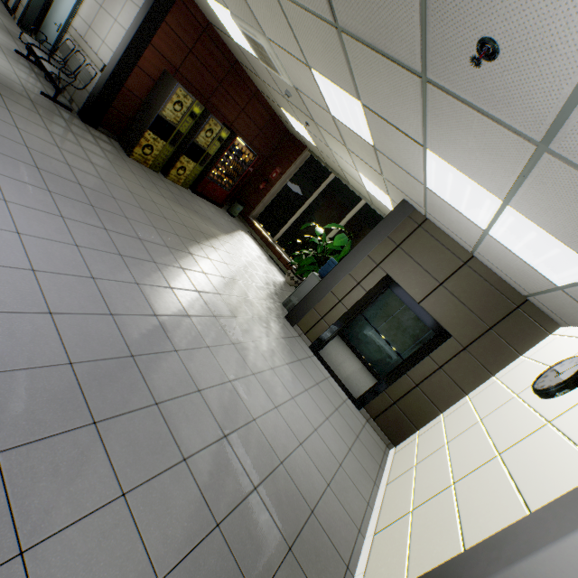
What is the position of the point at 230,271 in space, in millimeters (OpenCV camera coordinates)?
(-1186, -358, 5883)

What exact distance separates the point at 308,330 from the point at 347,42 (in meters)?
4.52

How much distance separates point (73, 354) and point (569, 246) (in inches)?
164

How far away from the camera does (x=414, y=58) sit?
2.13m

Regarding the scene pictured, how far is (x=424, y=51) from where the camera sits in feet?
6.66

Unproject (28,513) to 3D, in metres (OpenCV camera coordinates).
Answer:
(-1.30, 1.12, 1.44)

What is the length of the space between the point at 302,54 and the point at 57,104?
17.4 feet

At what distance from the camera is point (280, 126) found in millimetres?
9414

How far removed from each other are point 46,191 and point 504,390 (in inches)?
244

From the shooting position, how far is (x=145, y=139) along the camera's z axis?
6434 mm

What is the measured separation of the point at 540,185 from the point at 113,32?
26.5 ft

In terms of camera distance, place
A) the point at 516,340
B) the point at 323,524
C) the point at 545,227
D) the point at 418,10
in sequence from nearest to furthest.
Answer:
the point at 418,10 → the point at 545,227 → the point at 323,524 → the point at 516,340

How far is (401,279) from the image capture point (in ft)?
17.3

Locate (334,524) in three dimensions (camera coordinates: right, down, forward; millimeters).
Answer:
(450, 2320, 2850)

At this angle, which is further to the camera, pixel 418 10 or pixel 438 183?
pixel 438 183

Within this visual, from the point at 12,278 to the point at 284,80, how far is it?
4974 mm

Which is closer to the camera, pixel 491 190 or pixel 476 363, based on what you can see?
pixel 491 190

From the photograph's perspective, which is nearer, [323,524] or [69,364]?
[69,364]

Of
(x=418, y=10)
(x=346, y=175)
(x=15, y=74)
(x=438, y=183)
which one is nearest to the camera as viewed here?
(x=418, y=10)

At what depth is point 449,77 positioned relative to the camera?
2.02 meters

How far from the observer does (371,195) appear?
7.51 meters

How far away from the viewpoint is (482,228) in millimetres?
3656

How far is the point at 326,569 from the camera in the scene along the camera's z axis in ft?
7.92
